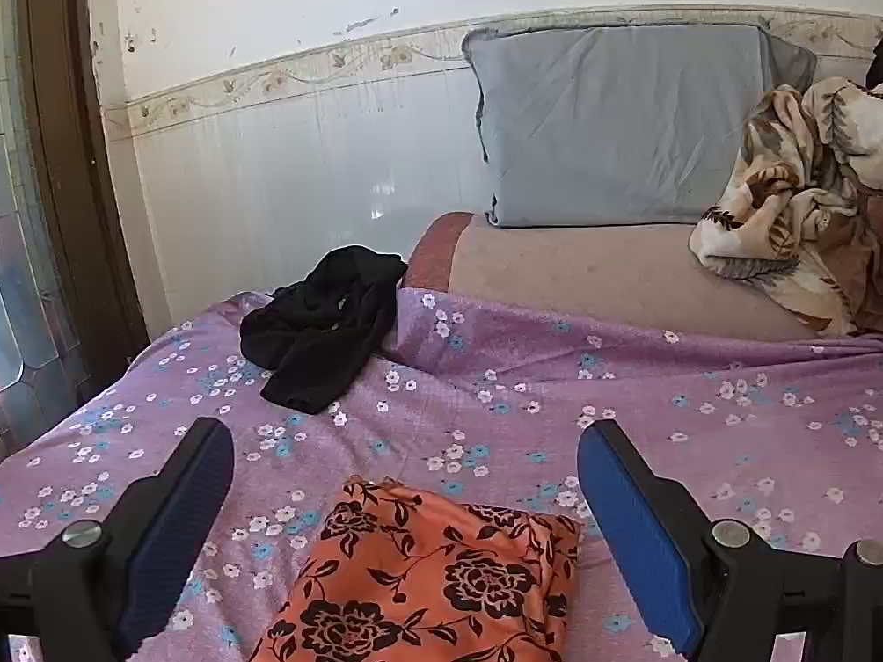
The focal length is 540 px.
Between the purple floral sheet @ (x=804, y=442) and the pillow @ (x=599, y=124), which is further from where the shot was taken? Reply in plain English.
The pillow sits farther back.
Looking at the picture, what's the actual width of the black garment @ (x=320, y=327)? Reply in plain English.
About 30.1 cm.
